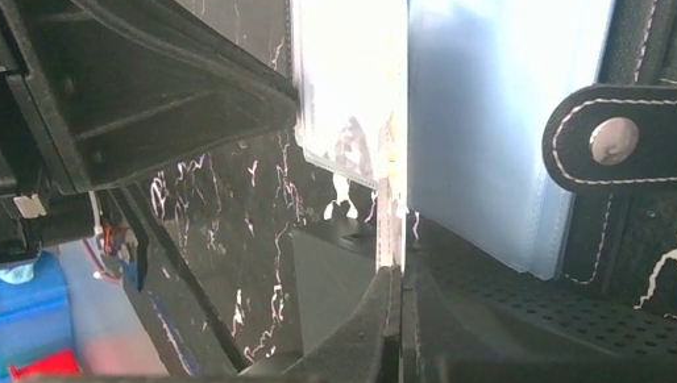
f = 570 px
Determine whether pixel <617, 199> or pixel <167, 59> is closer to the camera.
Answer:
pixel <617, 199>
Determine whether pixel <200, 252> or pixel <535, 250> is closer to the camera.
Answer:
pixel <535, 250>
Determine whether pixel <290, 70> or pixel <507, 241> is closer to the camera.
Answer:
pixel <507, 241>
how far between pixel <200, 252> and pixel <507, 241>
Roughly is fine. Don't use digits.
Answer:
eleven inches
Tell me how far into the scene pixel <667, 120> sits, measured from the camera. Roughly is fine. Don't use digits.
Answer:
four inches
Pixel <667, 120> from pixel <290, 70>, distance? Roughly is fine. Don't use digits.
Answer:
seven inches
